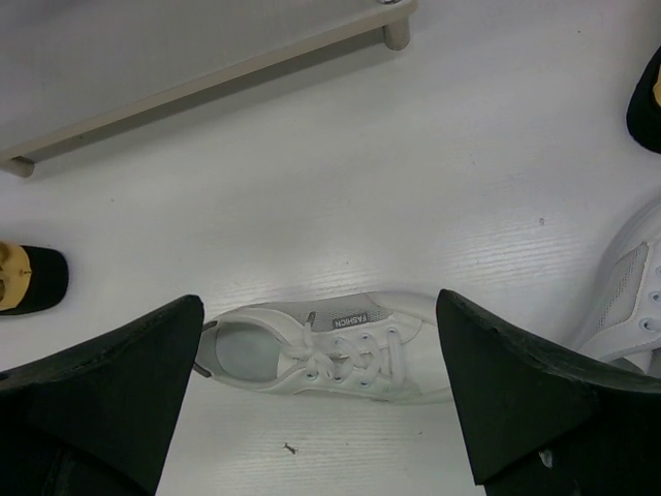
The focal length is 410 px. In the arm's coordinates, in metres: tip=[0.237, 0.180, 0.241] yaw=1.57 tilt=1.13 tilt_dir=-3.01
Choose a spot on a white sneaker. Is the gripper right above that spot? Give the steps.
White sneaker: pixel (370, 345)
Spot straight below the gripper: (385, 326)
Error right in the picture ≈ -0.011 m
Error up in the picture ≈ -0.014 m
Picture right, in the arm's axes = (cos(yaw), sin(yaw)) = (cos(1.57), sin(1.57)) = (0.001, 1.000)
Picture up, in the arm's axes = (-sin(yaw), cos(yaw)) = (-1.000, 0.001)
Move = error right · picture right + error up · picture up = -0.011 · (0.001, 1.000) + (-0.014) · (-1.000, 0.001) = (0.014, -0.011) m
Goal = tip + move = (0.237, 0.180) + (0.014, -0.011) = (0.251, 0.169) m
Length of the move = √(0.014² + (-0.011)²) = 0.018 m
Lined up (within 0.02 m)? 0.018 < 0.02, so yes
